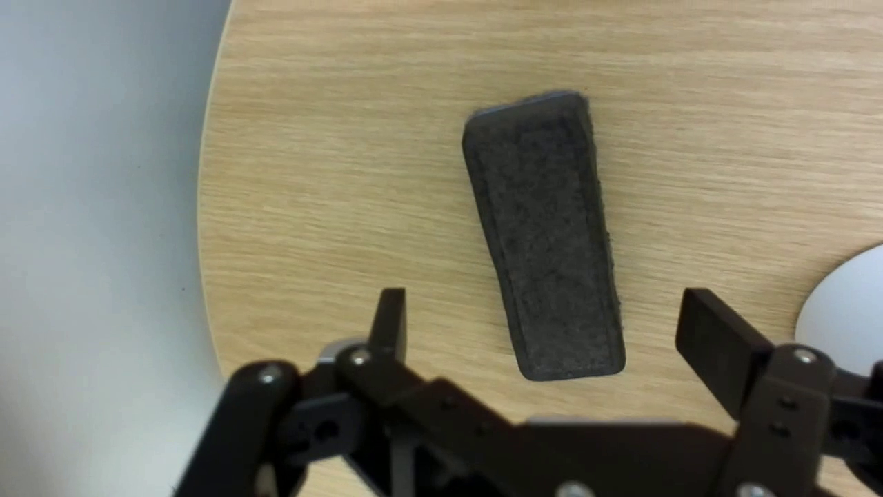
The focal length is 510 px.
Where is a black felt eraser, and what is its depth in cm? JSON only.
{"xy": [528, 145], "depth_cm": 20.1}
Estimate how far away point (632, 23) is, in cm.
19.2
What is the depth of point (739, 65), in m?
0.19
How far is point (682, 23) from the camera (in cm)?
18.9
